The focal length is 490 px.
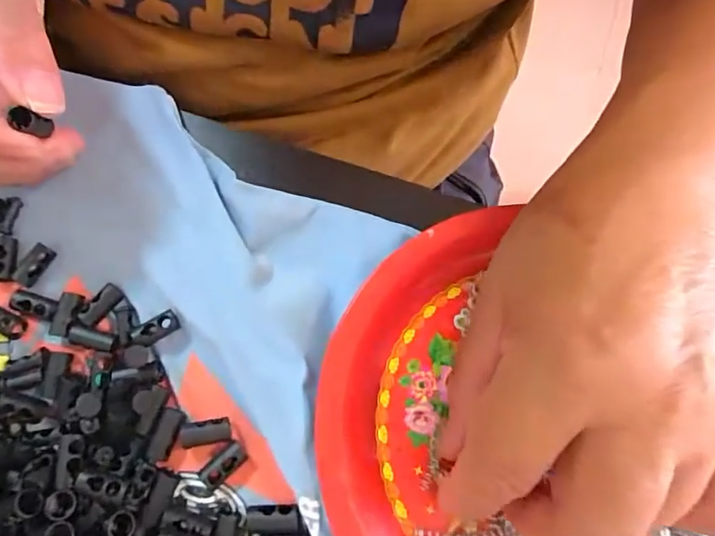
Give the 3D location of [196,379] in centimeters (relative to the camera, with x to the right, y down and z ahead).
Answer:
(-6.4, 4.4, 19.0)

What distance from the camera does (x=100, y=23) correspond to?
20.8 centimetres

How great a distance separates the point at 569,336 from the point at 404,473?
88 millimetres

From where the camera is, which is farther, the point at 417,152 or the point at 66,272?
the point at 417,152

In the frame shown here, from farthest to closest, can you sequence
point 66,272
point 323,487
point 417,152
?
point 417,152
point 66,272
point 323,487

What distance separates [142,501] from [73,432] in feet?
0.114

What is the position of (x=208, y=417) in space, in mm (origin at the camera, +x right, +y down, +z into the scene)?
(-58, 58, 187)

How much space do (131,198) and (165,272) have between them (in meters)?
0.041

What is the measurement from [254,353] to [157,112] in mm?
119

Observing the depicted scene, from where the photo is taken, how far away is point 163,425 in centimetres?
17.9

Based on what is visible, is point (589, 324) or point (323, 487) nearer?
point (589, 324)

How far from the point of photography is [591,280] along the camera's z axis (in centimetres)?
13.9

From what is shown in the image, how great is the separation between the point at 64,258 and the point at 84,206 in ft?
0.080

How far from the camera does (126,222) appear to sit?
20.2 cm

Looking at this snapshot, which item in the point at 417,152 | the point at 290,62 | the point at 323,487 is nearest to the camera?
the point at 323,487

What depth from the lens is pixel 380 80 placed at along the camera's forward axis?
10.01 inches

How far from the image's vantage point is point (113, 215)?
0.203 m

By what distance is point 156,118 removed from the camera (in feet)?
0.700

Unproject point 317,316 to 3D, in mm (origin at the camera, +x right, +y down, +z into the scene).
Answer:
(-17, 19, 199)

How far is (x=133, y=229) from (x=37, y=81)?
0.219ft

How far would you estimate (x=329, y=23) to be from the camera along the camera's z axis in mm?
204

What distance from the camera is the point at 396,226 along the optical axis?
0.208 m

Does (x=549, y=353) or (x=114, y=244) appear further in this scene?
(x=114, y=244)
